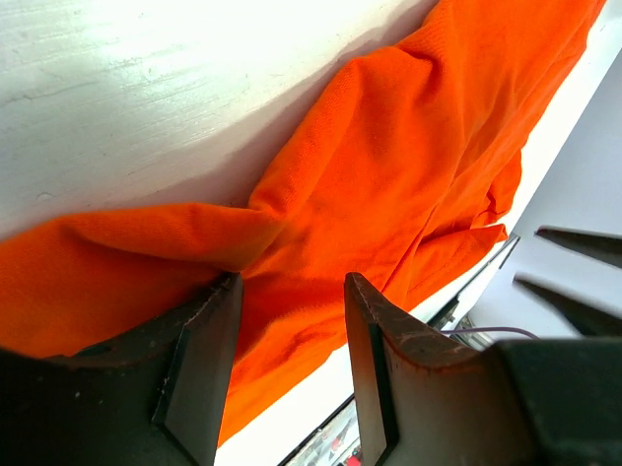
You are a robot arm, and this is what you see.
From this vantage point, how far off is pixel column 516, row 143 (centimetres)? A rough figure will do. 29 centimetres.
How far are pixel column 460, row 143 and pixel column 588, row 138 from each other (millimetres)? Roughly 476 millimetres in a straight line.
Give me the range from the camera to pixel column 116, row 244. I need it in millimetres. About 98 millimetres.
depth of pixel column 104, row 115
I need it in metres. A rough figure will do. Somewhere near 0.08 metres.
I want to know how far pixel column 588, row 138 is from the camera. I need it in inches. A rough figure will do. 21 inches, roughly.
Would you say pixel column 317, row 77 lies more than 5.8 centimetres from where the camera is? yes
